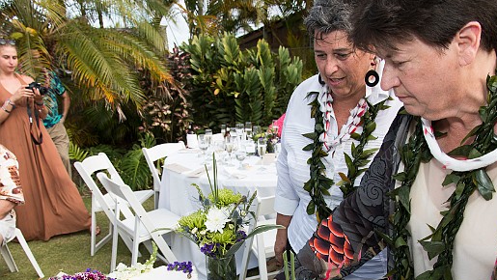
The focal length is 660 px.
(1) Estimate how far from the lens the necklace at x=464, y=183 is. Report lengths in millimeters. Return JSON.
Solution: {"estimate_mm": 1206}
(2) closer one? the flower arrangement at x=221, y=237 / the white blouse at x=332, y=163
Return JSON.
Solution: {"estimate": "flower arrangement"}
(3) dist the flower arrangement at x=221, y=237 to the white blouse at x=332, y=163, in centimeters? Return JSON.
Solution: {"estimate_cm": 39.3}
